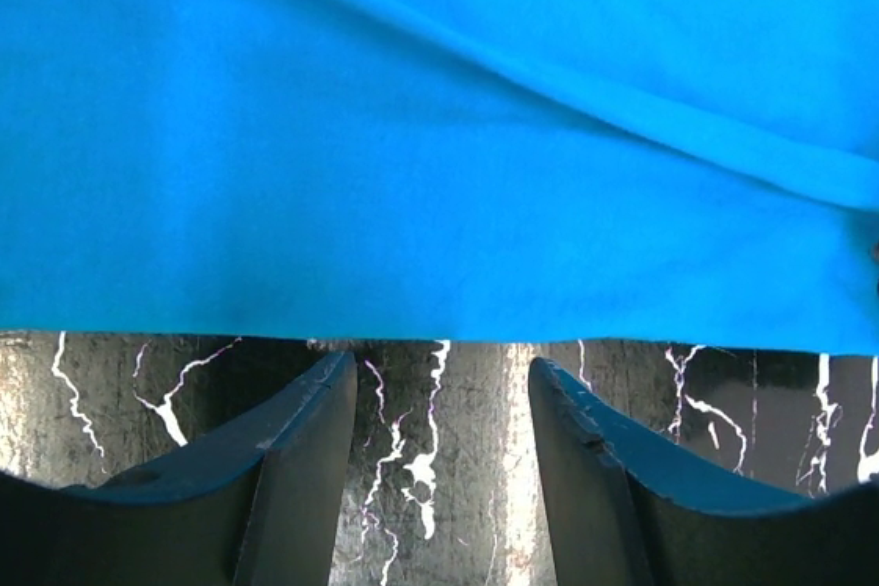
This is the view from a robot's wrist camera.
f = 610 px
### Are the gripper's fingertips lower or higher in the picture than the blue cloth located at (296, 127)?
lower

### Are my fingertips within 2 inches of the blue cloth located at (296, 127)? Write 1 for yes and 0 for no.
0

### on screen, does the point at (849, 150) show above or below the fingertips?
above

